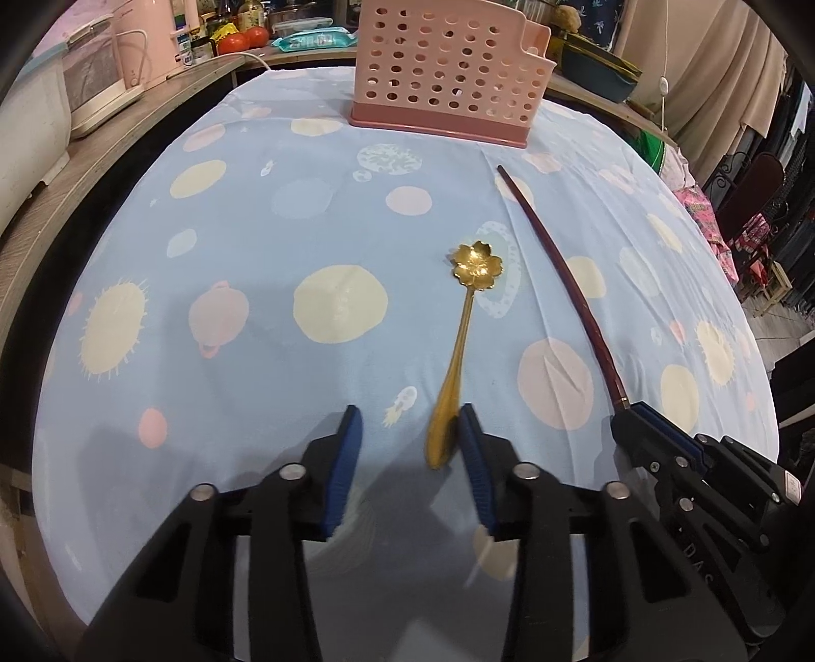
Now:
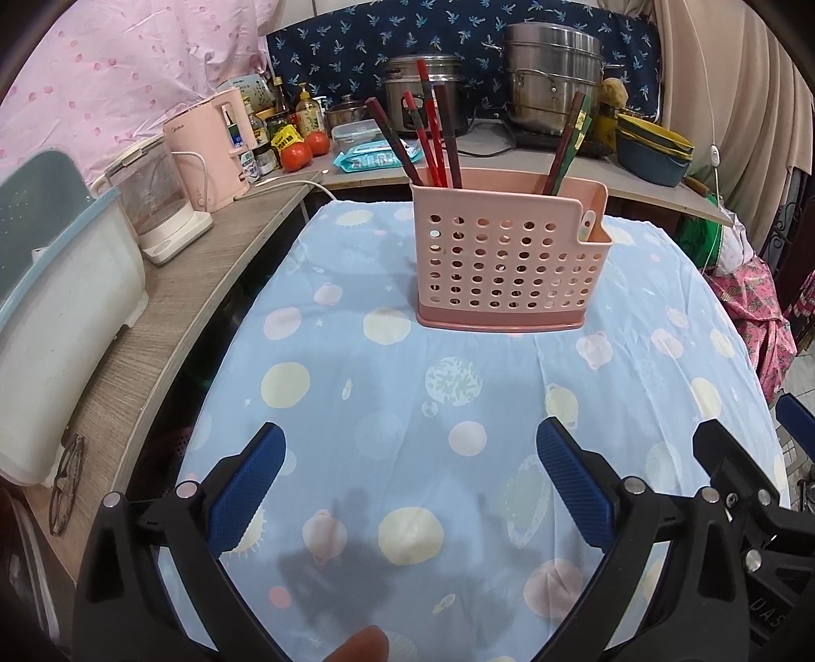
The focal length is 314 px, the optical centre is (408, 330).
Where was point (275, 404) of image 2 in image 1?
[183, 195]
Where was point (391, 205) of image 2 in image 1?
[327, 68]
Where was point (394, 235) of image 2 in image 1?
[328, 80]
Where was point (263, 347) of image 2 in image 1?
[180, 158]
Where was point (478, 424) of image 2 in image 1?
[420, 189]
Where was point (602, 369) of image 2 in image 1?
[553, 174]
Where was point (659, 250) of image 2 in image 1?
[601, 131]
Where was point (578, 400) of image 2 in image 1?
[531, 189]
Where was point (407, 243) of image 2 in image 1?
[342, 83]
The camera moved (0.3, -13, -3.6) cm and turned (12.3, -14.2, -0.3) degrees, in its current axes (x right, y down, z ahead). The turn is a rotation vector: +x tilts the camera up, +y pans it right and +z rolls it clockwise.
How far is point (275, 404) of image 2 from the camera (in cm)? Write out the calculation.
Same point in image 1: (183, 195)
Lens distortion: too large to triangulate
Depth ≈ 27.0 cm
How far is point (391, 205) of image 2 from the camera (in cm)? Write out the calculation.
Same point in image 1: (327, 68)
Lens distortion: too large to triangulate
Depth ≈ 51.4 cm
